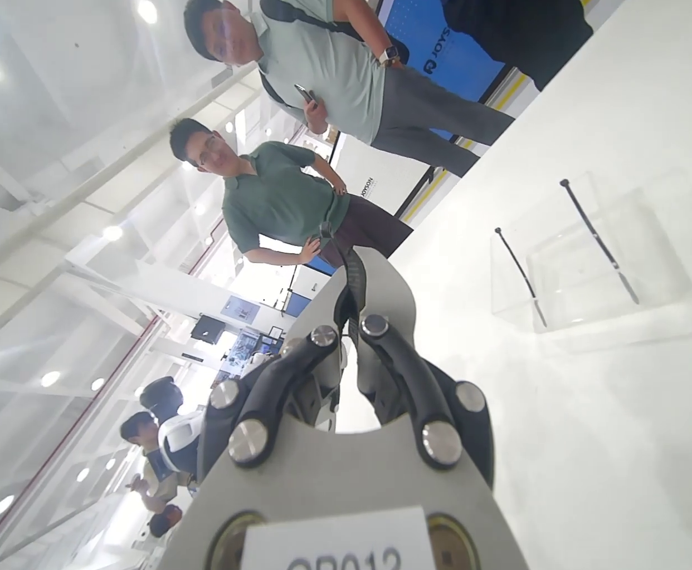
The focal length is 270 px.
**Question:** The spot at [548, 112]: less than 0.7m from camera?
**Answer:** yes

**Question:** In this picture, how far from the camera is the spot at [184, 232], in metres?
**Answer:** I'd say 4.22m.

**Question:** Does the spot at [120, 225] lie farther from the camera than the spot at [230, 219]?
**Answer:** yes

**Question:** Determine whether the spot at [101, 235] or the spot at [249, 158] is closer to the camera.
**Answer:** The spot at [249, 158], I think.

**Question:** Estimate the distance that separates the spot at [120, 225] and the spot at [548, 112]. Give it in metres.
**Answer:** Straight line: 4.12m.

